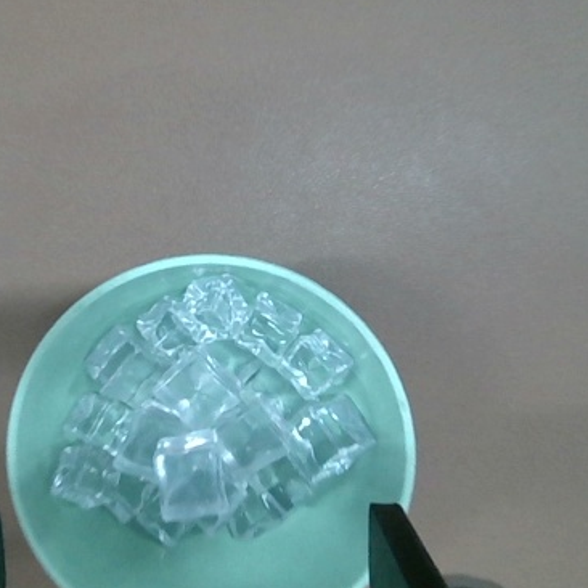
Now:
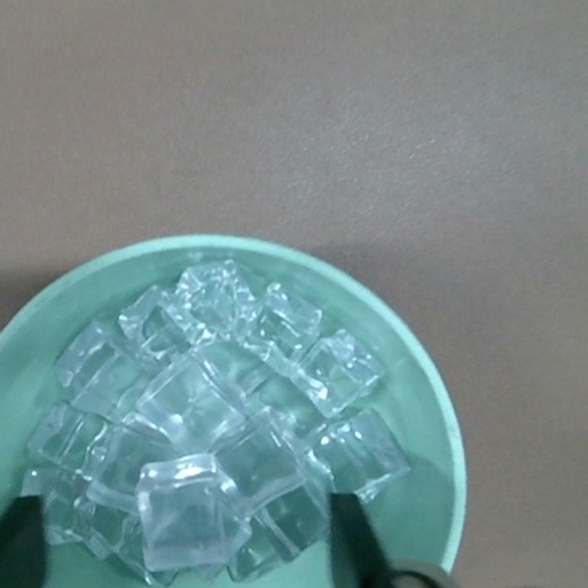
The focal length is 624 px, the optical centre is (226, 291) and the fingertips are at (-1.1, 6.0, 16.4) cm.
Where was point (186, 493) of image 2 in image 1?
[194, 458]
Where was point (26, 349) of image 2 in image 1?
[63, 349]
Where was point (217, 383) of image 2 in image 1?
[218, 373]
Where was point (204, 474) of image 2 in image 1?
[208, 443]
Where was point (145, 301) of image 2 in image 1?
[158, 308]
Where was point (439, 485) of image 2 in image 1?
[396, 453]
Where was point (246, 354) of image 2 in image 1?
[241, 350]
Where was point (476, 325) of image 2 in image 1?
[432, 325]
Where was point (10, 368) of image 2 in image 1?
[51, 365]
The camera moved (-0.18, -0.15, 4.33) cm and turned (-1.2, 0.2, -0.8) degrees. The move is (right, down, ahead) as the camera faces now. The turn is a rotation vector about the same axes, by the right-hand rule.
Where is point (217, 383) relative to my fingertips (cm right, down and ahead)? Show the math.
In image 1: (218, 373)
Lens distortion: small
With the camera's turn undone = (218, 373) rotated by (1.2, -0.2, 0.8) degrees = (215, 360)
Shift in y = 360 − 383 = -23 px
Pixels from centre = 360 − 291 = 69 px
Depth = (focal length × move down − pixels from centre × move ahead) / shift = (624 × (-0.15) − 69 × 4.33) / (-23) = (-93.6 − 298.77) / (-23) = -392.37 / (-23) = 17.1 cm
Right of the camera = (x − centre x) × depth / focal length = (217 − 226) × 17.1 / 624 = -0.2 cm
Down from the camera = (y − centre y) × depth / focal length = (383 − 291) × 17.1 / 624 = 2.5 cm
From the fingertips = (right, down, depth) − fingertips = (-0.2, 2.5, 17.1) − (-1.1, 6.0, 16.4) = (0.9, -3.5, 0.7) cm
Between the fingers? no
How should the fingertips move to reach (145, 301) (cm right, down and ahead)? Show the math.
In image 1: (158, 308)
Lens distortion: small
With the camera's turn undone = (158, 308) rotated by (1.2, -0.2, 0.8) degrees = (156, 294)
Shift in x = 156 − 145 = 11 px
Pixels from centre = 156 − 226 = -70 px
Depth = (focal length × move right − pixels from centre × move ahead) / shift = (624 × (-0.18) − (-70) × 4.33) / 11 = (-112.32 − (-303.1)) / 11 = 190.78 / 11 = 17.3 cm
Right of the camera = (x − centre x) × depth / focal length = (145 − 226) × 17.3 / 624 = -2.2 cm
Down from the camera = (y − centre y) × depth / focal length = (301 − 291) × 17.3 / 624 = 0.3 cm
From the fingertips = (right, down, depth) − fingertips = (-2.2, 0.3, 17.3) − (-1.1, 6.0, 16.4) = (-1.1, -5.7, 0.9) cm
Between the fingers? no
